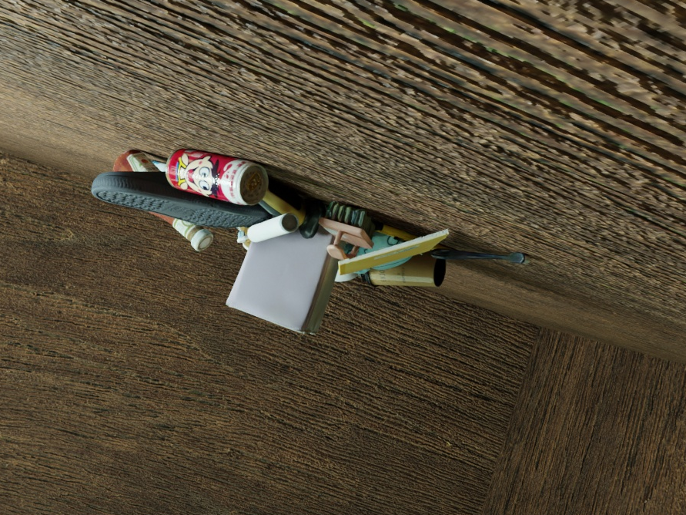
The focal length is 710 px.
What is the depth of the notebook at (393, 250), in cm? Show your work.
Edges: (337, 270), (445, 237)
True size across the view: about 15.8 cm
Size in the image = sqrt((445 - 337)^2 + (270 - 237)^2) = 113 px
Distance from the camera = focal length * true size / size in the image = 710 * 15.8 / 113 = 99.3 cm
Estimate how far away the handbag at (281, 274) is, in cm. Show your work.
Edges: (322, 228), (285, 328)
True size across the view: about 16.7 cm
Size in the image = sqrt((322 - 285)^2 + (328 - 228)^2) = 107 px
Distance from the camera = focal length * true size / size in the image = 710 * 16.7 / 107 = 110.8 cm
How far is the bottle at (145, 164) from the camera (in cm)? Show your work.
Edges: (122, 153), (205, 249)
True size across the view: about 19.5 cm
Size in the image = sqrt((205 - 122)^2 + (249 - 153)^2) = 127 px
Distance from the camera = focal length * true size / size in the image = 710 * 19.5 / 127 = 109.0 cm
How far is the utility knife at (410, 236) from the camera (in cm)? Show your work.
Edges: (382, 227), (450, 232)
True size across the view: about 10.6 cm
Size in the image = sqrt((450 - 382)^2 + (232 - 227)^2) = 68 px
Distance from the camera = focal length * true size / size in the image = 710 * 10.6 / 68 = 110.7 cm
